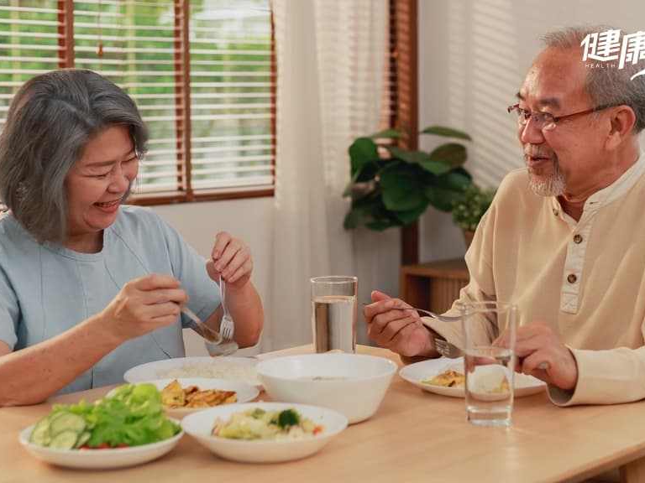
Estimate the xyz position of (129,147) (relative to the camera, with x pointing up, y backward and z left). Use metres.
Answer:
(0.19, -2.10, 0.39)

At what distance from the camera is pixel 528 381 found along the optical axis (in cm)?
177

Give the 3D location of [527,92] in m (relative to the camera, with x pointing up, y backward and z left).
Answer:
(0.31, -2.18, -0.43)

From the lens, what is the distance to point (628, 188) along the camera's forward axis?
210cm

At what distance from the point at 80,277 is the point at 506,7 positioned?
2.72 m

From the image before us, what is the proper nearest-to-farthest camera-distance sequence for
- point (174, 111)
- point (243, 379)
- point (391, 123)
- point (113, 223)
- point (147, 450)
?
point (147, 450)
point (243, 379)
point (113, 223)
point (174, 111)
point (391, 123)

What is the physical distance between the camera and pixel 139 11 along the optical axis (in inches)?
153

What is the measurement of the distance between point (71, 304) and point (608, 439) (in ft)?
3.56

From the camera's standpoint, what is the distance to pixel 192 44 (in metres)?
4.05

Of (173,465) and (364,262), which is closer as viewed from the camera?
(173,465)

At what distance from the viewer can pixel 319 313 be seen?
1.85 m

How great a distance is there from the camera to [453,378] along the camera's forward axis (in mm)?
1780

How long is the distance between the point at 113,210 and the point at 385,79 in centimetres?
280

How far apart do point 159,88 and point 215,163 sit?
1.30 ft

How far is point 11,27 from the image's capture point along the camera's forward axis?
3.53m

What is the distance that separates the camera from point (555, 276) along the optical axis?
7.06ft

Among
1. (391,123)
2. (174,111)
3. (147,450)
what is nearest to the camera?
(147,450)

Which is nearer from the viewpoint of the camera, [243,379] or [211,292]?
[243,379]

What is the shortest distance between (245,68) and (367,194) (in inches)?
29.1

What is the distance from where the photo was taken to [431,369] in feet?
6.24

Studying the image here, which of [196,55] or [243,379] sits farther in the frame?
[196,55]

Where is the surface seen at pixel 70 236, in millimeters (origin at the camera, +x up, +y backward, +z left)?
(11, -2134, 515)

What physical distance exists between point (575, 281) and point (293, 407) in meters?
0.83
